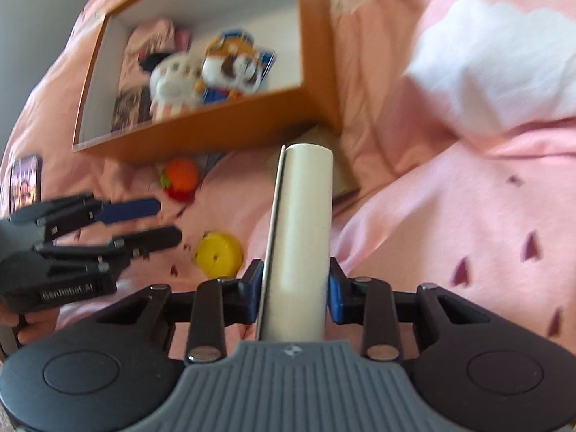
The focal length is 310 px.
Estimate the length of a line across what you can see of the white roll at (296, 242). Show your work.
True span: about 2.4 cm
Endpoints: (269, 241), (328, 245)
Span in pixels = sqrt((328 - 269)^2 + (245 - 241)^2) = 59 px
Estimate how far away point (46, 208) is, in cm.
19.1
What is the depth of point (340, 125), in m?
0.281
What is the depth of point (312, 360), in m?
0.054
